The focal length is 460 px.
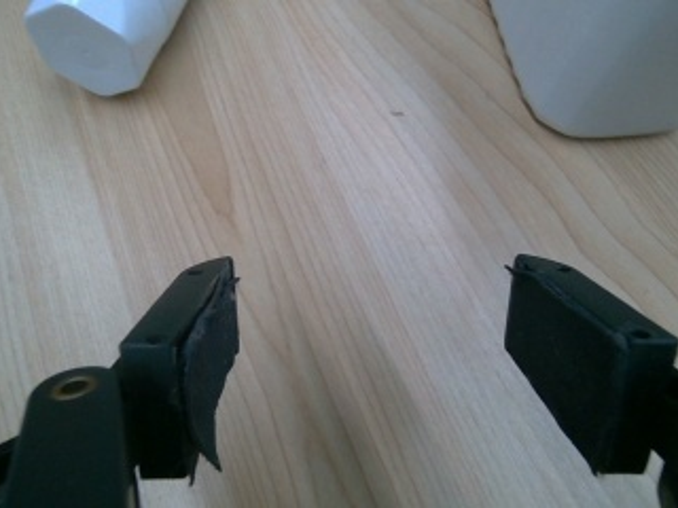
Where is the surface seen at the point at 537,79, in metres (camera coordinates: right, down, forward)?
(0.077, -0.068, 0.178)

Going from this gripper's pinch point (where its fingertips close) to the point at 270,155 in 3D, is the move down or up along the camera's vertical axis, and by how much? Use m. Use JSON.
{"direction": "up", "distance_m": 0.042}

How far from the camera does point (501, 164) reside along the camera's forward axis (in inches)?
6.78

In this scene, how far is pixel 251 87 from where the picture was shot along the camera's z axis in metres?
0.178

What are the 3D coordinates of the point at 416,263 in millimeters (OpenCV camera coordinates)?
(26, 3, 155)

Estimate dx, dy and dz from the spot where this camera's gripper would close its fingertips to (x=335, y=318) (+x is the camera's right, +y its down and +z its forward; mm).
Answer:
(-9, 14, 33)

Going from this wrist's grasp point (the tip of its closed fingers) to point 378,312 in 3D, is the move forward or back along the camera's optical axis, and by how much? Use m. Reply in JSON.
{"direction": "forward", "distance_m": 0.035}

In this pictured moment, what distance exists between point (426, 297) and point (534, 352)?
6.5 cm

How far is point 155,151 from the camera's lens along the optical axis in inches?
6.46

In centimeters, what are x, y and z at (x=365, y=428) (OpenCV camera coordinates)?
(0.8, 5.1, 13.4)

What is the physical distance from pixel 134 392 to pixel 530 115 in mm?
175

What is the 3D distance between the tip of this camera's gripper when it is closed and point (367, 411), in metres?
0.047

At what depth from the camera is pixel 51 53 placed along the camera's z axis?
0.491 feet

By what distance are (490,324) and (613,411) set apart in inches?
3.19

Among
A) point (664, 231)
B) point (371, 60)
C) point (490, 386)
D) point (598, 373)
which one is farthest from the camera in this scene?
point (371, 60)

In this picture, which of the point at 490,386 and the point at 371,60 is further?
the point at 371,60

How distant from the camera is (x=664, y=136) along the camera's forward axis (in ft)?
0.602

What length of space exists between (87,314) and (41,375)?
0.069 feet

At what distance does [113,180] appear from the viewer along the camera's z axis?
6.24 inches

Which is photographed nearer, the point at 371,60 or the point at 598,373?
the point at 598,373

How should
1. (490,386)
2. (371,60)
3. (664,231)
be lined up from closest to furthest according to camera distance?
1. (490,386)
2. (664,231)
3. (371,60)

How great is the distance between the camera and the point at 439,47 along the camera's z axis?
0.192 meters

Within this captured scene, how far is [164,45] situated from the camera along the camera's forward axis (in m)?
0.183

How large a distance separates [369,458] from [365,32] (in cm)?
16.3

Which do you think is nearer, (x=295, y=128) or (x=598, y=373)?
(x=598, y=373)

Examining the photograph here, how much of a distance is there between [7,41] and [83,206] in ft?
0.278

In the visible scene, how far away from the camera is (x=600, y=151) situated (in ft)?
0.583
